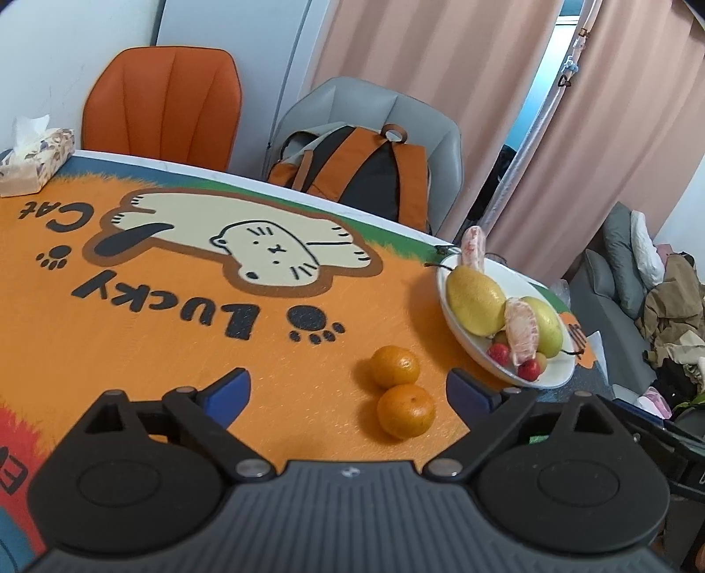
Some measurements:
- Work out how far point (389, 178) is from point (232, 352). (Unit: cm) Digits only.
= 55.9
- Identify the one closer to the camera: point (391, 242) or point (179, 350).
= point (179, 350)
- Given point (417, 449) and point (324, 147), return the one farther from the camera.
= point (324, 147)
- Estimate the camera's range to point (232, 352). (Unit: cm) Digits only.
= 24.7
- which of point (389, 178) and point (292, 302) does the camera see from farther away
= point (389, 178)
